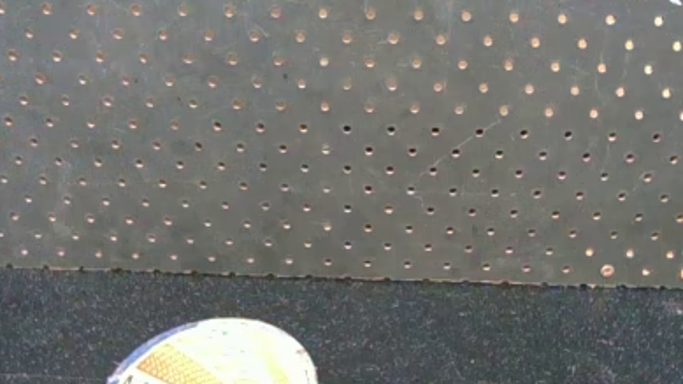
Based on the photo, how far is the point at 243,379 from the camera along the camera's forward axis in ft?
0.938

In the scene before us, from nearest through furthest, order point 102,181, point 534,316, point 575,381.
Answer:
point 575,381 < point 534,316 < point 102,181

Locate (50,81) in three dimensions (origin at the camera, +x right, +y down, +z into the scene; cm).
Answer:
(-17.0, -6.4, 35.0)

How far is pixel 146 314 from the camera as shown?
1.168 feet

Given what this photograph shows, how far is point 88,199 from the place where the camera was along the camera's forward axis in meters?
0.379

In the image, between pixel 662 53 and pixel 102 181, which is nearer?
pixel 662 53

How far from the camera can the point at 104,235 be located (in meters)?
0.389

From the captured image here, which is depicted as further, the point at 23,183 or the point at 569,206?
the point at 23,183

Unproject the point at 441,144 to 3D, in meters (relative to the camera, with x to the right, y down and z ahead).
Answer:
(0.059, -0.027, 0.336)

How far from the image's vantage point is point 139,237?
386 mm

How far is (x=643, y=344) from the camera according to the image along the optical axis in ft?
1.036

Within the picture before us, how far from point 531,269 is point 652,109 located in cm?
11.9

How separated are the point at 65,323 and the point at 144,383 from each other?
0.123 meters

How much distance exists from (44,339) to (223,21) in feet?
0.689

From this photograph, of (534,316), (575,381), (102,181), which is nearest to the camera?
(575,381)

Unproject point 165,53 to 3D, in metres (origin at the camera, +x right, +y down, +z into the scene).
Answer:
(-0.098, -0.078, 0.335)

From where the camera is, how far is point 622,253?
1.151ft

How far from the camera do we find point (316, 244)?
372mm

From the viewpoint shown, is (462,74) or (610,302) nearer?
(462,74)

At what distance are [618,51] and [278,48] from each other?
0.185 meters

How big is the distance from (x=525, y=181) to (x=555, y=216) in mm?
31

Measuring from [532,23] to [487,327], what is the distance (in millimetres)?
173

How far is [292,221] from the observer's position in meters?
0.368
